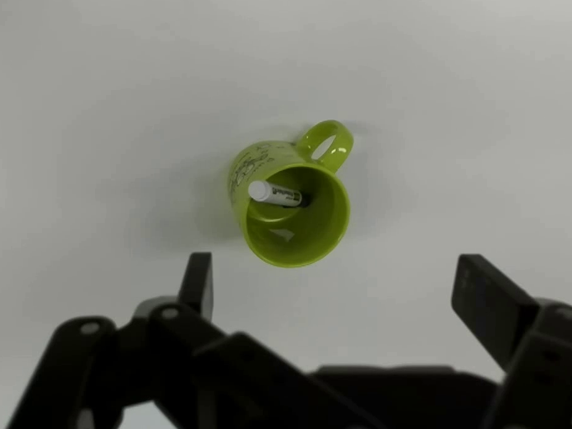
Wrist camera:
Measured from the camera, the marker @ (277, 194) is 32.8 centimetres away.
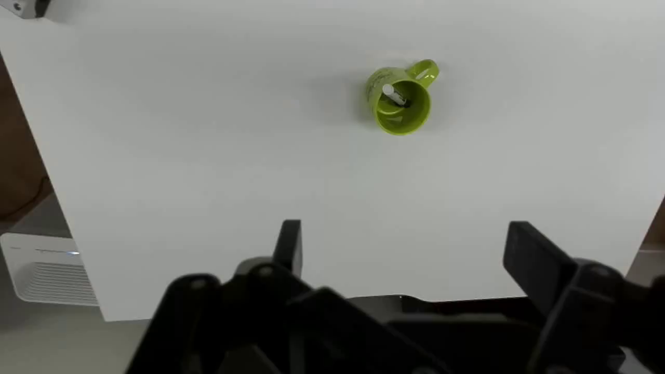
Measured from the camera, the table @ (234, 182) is 70.1 centimetres away.
